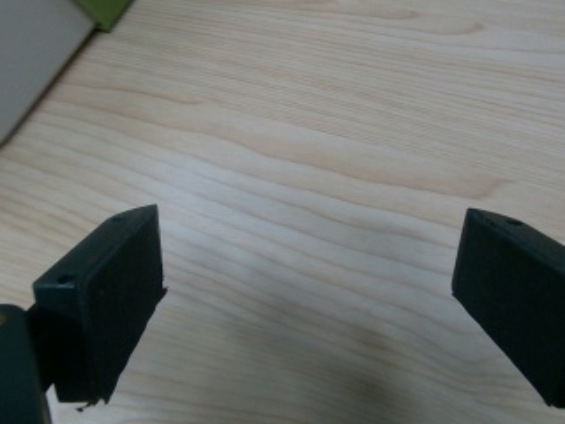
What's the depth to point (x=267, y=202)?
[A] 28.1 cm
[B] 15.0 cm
[B] 15.0 cm
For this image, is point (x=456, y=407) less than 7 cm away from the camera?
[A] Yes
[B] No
[B] No
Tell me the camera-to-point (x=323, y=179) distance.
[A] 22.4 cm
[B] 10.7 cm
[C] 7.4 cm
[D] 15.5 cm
[D] 15.5 cm
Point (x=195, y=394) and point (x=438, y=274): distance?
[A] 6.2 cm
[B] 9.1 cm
[B] 9.1 cm
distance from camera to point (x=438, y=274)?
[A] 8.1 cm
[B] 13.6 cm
[B] 13.6 cm
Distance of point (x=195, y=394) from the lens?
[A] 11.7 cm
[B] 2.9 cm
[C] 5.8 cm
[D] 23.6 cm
[A] 11.7 cm
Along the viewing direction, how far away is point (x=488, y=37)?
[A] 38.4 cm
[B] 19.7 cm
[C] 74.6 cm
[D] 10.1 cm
[B] 19.7 cm
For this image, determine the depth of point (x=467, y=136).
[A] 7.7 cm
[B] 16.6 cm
[B] 16.6 cm
